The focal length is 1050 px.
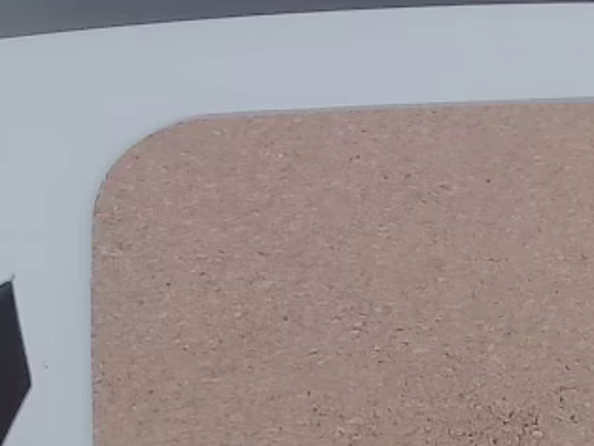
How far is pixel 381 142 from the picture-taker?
0.355 metres

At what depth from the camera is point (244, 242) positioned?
13.27 inches

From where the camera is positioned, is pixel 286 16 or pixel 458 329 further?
pixel 286 16

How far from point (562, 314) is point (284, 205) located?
0.318 feet

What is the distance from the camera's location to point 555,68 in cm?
37.1

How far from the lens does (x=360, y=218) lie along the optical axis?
34.1cm

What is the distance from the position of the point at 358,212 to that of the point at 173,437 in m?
0.096

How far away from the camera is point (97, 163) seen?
1.154 feet

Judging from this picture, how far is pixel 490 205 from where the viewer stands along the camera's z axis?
343 mm

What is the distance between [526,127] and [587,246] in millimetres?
49

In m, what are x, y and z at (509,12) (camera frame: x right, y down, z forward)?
(0.080, -0.080, 0.384)

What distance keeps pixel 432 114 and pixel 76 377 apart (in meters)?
0.151

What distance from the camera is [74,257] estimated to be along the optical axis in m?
0.335

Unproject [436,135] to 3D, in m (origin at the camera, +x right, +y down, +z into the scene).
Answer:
(0.048, -0.030, 0.356)

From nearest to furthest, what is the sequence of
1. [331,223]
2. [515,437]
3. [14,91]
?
1. [515,437]
2. [331,223]
3. [14,91]

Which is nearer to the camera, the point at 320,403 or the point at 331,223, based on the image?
the point at 320,403

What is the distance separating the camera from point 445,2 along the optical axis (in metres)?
0.789

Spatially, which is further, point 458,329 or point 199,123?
point 199,123

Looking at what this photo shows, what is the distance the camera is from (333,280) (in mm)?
331

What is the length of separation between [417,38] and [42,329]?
170 millimetres

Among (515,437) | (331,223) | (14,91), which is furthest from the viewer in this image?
(14,91)

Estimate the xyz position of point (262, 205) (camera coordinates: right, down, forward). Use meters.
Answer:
(-0.012, -0.006, 0.343)
